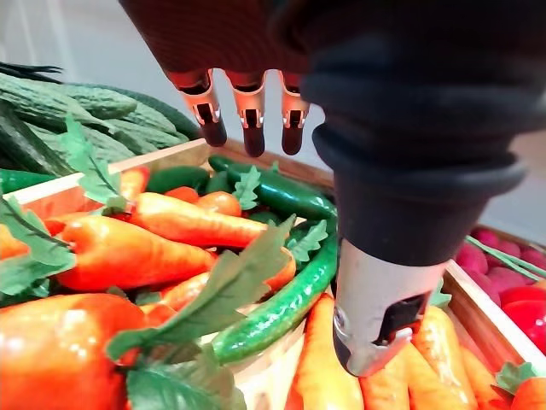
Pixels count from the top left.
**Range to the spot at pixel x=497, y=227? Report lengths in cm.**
About 46.7 cm

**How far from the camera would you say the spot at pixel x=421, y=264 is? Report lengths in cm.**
About 6.6 cm

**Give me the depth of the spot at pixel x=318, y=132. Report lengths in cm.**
About 6.7 cm

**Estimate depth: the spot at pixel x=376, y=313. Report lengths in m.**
About 0.080 m

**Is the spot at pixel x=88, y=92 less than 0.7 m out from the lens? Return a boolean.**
True

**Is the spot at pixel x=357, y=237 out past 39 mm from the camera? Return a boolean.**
True

